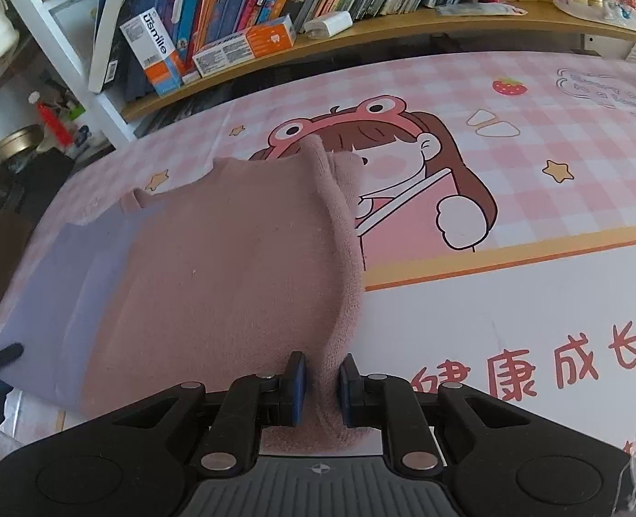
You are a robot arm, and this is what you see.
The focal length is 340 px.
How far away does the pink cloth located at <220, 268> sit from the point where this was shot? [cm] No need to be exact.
21 cm
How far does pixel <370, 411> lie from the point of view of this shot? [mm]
88 mm
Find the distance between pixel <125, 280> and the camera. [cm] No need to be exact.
25 cm
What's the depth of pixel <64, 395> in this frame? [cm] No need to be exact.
21 cm
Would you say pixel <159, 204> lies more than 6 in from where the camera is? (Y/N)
Y
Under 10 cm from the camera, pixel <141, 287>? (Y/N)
N
